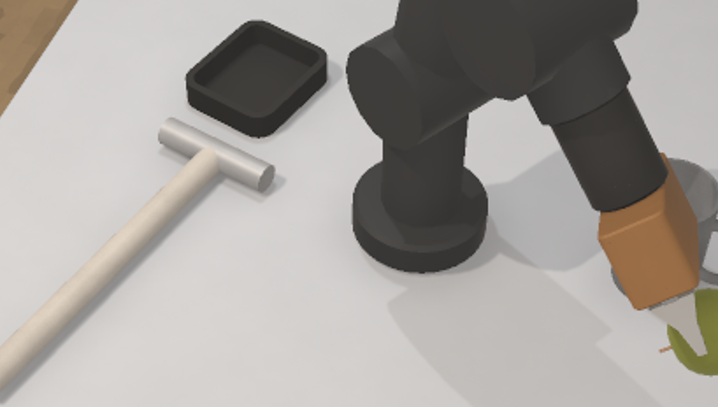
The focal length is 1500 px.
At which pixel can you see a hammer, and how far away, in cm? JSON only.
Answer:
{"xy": [123, 246], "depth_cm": 126.3}

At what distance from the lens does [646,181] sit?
3.315 feet

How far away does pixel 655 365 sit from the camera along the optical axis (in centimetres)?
121.4

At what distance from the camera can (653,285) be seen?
0.99 metres

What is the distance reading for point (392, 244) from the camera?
1.26 metres

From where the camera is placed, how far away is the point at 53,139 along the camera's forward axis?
1.38m

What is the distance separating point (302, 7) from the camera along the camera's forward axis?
1.51 metres

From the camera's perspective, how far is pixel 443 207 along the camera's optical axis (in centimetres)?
125.7

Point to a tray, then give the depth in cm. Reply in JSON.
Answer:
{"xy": [257, 78], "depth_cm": 143.9}

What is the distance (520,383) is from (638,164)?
0.26 meters

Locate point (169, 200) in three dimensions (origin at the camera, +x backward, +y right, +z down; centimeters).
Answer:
(-129.9, -16.3, -0.2)

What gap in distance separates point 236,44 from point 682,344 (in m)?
0.59

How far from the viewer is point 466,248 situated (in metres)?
1.27

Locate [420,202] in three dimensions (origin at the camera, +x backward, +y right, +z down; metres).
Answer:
(-1.245, 0.051, -0.001)
